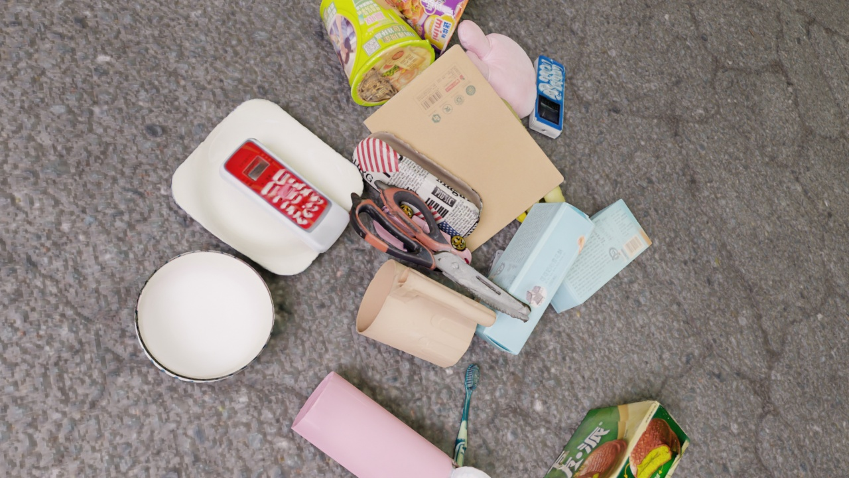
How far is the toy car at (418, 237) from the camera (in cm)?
69.1
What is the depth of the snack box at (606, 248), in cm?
79.7
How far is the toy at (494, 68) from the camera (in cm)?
81.2
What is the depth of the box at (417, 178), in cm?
69.0
